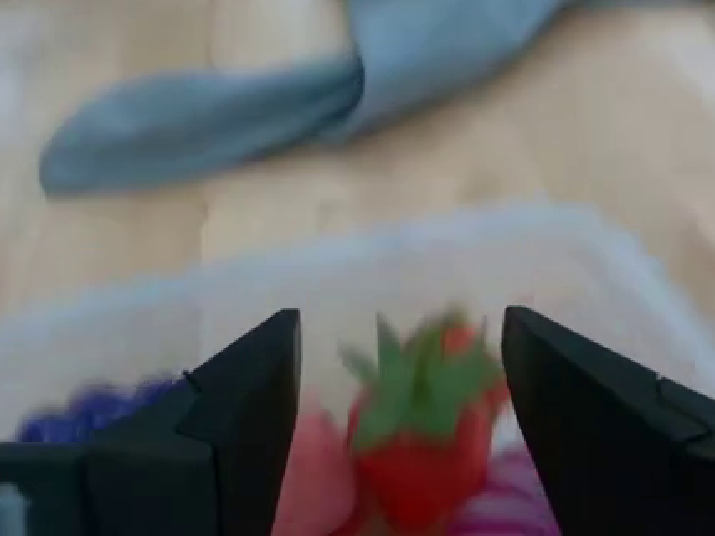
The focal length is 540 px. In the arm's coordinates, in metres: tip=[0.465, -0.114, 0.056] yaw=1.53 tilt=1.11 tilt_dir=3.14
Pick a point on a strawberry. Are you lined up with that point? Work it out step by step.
Strawberry: at (419, 429)
Where the gripper would land if lowered straight down: (399, 454)
Gap right in the picture ~ 0.003 m
Gap up in the picture ~ -0.015 m, after correcting for the viewing angle (in raw pixels, the point is above the landing spot)
Picture right, in the arm's axes = (cos(yaw), sin(yaw)) = (cos(1.53), sin(1.53)) = (0.041, 0.999)
Picture up, in the arm's axes = (-sin(yaw), cos(yaw)) = (-0.999, 0.041)
Move = gap right * picture right + gap up * picture up = 0.003 * (0.041, 0.999) + (-0.015) * (-0.999, 0.041) = (0.015, 0.002) m
New position = tip + move = (0.465, -0.114) + (0.015, 0.002) = (0.480, -0.112) m
Distance to move = sqrt(0.015**2 + 0.002**2) = 0.015 m
Lined up (within 0.02 m)? 0.015 < 0.02, so yes
